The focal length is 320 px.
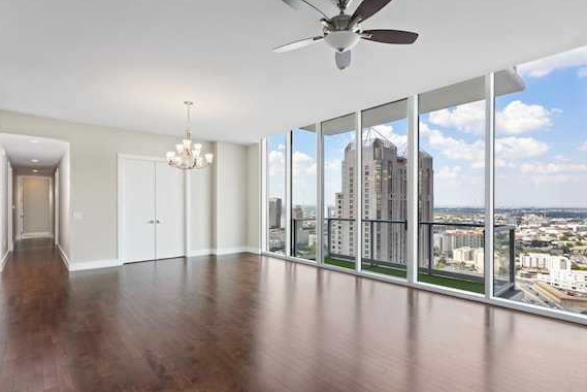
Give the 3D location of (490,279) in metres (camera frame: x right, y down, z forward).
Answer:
(2.57, 1.09, 4.13)

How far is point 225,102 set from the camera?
4972 millimetres

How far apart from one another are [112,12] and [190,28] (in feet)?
2.04

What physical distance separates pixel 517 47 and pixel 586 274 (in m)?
2.57

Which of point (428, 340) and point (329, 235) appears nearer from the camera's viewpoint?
point (428, 340)

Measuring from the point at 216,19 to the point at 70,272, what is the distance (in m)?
5.57

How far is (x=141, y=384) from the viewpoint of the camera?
7.48ft

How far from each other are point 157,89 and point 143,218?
11.9 ft

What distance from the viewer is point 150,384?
228 centimetres

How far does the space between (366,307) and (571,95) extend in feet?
11.3

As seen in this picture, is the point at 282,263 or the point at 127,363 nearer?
the point at 127,363

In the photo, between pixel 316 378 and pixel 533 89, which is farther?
pixel 533 89

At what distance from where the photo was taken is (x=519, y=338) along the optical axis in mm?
3068

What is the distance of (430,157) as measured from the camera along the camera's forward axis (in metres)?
4.89

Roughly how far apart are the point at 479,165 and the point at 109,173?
22.0 feet

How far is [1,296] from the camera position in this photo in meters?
4.40

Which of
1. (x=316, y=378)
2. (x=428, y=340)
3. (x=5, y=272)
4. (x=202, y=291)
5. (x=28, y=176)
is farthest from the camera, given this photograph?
(x=28, y=176)

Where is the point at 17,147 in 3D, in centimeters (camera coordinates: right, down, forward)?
(-593, -105, 671)

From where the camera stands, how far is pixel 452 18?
272cm

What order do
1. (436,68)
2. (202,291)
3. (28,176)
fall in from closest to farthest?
(436,68) < (202,291) < (28,176)

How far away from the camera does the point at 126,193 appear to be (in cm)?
678

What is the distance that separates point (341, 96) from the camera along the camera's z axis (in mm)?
4776

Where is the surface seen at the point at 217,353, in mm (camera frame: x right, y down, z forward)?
(-670, 1381, 2751)
